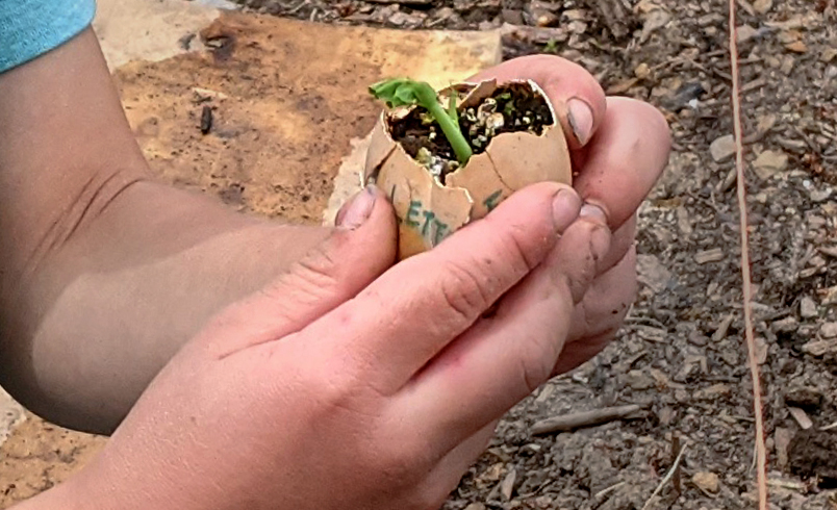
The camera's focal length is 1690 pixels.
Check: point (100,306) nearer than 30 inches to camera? Yes.
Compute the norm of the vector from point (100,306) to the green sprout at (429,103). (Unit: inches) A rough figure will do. 5 inches.
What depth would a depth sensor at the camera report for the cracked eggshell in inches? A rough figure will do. 15 inches.
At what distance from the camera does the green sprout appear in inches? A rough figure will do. 15 inches.
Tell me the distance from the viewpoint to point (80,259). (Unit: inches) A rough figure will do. 19 inches.
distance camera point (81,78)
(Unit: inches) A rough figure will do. 19 inches.
